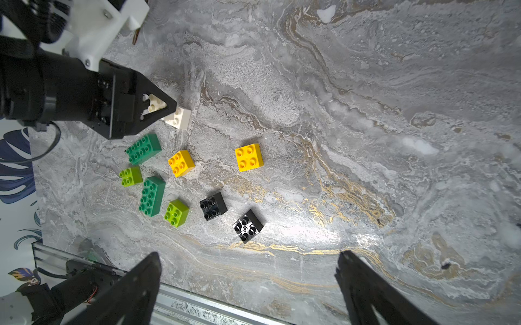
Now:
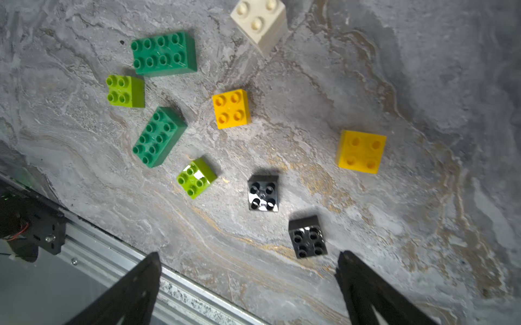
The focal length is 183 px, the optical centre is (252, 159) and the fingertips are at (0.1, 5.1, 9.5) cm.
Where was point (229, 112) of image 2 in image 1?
[178, 165]
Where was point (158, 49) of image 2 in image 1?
[138, 148]
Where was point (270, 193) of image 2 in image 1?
[212, 203]
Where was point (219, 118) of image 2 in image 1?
[173, 171]
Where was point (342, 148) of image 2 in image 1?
[237, 160]
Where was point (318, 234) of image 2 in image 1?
[247, 220]
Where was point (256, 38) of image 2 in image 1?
[177, 126]
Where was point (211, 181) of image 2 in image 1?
[184, 211]
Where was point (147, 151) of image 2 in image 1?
[146, 206]
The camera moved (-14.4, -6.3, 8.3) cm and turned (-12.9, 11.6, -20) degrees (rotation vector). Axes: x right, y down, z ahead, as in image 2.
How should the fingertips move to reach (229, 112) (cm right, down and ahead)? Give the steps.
In image 1: (178, 165)
Lens distortion: small
With the camera's turn undone = (178, 165) rotated by (12.9, -11.6, 20) degrees = (138, 85)
Shift in x = 138 − 229 = -91 px
Pixels from centre = 138 − 252 = -114 px
Depth = (focal length × move right − pixels from centre × move ahead) / shift = (183 × (-14.4) − (-114) × 8.3) / (-91) = (-2635.2 − (-946.2)) / (-91) = -1689 / (-91) = 18.6 cm
Right of the camera ≈ -2.3 cm
Down from the camera ≈ -4.4 cm
From the fingertips = (right, down, depth) − fingertips = (-2.3, -4.4, 18.6) − (0.1, 5.1, 9.5) = (-2.4, -9.5, 9.1) cm
Between the fingers? no
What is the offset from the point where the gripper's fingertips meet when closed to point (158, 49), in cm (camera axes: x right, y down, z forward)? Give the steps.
In image 1: (138, 148)
Lens distortion: small
With the camera's turn undone = (138, 148) rotated by (12.9, -11.6, 20) degrees = (90, 44)
Shift in x = 90 − 158 = -68 px
Pixels from centre = 90 − 252 = -162 px
Depth = (focal length × move right − pixels from centre × move ahead) / shift = (183 × (-14.4) − (-162) × 8.3) / (-68) = (-2635.2 − (-1344.6)) / (-68) = -1290.6 / (-68) = 19.0 cm
Right of the camera ≈ -9.8 cm
Down from the camera ≈ -10.6 cm
From the fingertips = (right, down, depth) − fingertips = (-9.8, -10.6, 19.0) − (0.1, 5.1, 9.5) = (-9.9, -15.7, 9.5) cm
Between the fingers? no
